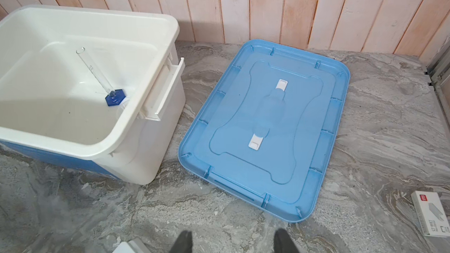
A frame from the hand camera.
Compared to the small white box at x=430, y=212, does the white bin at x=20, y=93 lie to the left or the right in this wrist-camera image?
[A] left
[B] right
A
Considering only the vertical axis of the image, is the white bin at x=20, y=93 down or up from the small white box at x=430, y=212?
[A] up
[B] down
A
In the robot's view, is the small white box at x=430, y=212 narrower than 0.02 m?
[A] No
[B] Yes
A
